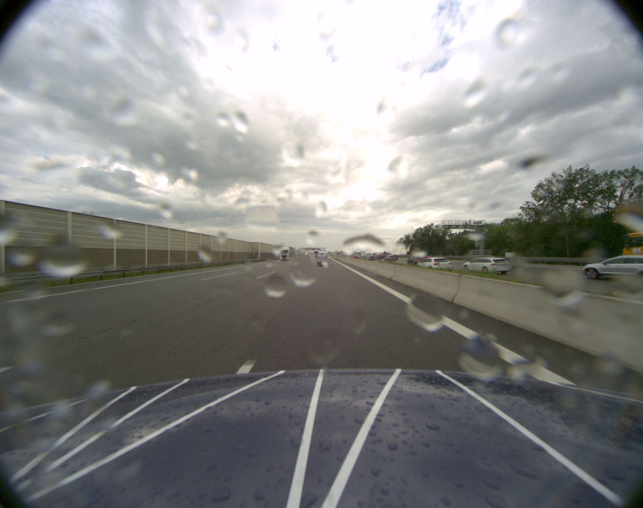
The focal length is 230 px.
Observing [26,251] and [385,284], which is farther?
[26,251]

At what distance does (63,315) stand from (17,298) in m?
6.79

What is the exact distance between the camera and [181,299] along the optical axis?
898 centimetres

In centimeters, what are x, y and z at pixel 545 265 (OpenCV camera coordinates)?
(2555, 107, 2593)

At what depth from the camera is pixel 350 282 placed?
41.1ft

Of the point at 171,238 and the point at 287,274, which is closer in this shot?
the point at 287,274

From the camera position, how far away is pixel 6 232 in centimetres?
1522

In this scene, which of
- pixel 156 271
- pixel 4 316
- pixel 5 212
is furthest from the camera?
pixel 156 271

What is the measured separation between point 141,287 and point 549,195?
71271 mm

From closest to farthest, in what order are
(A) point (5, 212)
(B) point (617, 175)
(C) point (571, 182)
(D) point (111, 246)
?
(A) point (5, 212) → (D) point (111, 246) → (C) point (571, 182) → (B) point (617, 175)

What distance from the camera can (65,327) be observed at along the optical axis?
5634 millimetres

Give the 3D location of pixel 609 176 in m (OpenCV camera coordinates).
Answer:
(60.32, -16.78, 47.49)

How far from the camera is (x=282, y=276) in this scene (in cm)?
1677

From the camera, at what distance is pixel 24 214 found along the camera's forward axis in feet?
53.3

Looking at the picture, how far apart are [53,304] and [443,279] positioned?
14.4 m

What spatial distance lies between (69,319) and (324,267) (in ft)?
71.9

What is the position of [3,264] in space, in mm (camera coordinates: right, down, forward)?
(-21308, 525, 15054)

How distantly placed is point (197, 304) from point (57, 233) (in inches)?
797

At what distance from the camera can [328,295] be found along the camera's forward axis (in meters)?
8.99

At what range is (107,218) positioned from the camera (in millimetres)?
22230

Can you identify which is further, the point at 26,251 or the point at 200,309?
the point at 26,251

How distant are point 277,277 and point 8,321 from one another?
38.0 ft

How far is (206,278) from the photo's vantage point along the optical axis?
1748cm
